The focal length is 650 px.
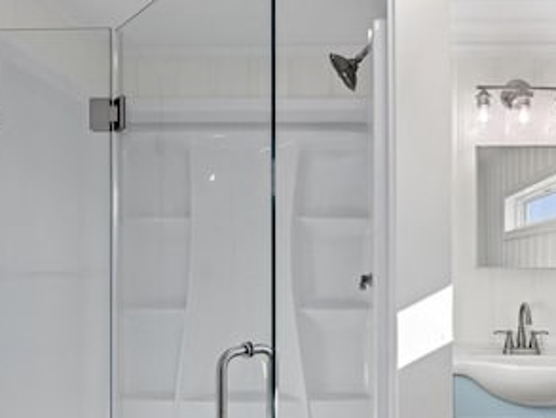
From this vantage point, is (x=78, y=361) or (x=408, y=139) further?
(x=78, y=361)

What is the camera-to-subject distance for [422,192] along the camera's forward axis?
5.70ft

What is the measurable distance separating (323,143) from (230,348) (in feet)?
3.41

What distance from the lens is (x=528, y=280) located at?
2926 millimetres

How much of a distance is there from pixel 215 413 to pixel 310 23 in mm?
1597

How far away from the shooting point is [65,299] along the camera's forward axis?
7.39 feet

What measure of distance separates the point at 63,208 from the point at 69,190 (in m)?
0.09

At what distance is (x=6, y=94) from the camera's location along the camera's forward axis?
7.23 feet

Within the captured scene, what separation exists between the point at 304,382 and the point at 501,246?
1239 millimetres

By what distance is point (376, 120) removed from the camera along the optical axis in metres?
1.89

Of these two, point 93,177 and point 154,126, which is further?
point 93,177

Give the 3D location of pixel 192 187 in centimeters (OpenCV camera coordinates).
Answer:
(-19, -5, 156)

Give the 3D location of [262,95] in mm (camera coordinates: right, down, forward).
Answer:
(-29, -251, 1518)

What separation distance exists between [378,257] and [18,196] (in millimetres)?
1176

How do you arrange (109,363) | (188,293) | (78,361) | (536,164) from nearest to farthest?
(188,293)
(109,363)
(78,361)
(536,164)

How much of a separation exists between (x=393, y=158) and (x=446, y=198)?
7.1 inches

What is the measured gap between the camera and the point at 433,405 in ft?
5.53

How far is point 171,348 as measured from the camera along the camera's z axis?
156 cm

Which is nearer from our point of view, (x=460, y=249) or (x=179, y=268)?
(x=179, y=268)

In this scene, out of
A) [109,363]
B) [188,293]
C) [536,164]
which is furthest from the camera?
[536,164]

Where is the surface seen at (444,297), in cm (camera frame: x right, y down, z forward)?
(45, 24, 171)

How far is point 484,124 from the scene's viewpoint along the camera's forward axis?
9.75ft

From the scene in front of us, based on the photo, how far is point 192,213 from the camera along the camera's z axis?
1546 millimetres
